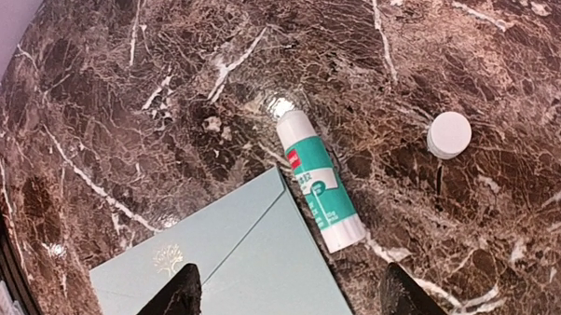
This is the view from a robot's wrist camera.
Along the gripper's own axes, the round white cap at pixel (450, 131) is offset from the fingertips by 86 millimeters to the right, 13 millimeters up and 76 millimeters forward.
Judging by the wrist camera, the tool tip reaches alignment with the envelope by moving down.
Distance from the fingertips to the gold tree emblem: 162 millimeters.
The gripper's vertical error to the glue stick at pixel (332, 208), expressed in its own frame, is 29 millimeters down.
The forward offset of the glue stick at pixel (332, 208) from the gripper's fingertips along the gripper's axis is 68 millimeters.
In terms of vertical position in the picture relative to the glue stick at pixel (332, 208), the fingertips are further down.
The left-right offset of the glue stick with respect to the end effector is 23 millimeters to the right.
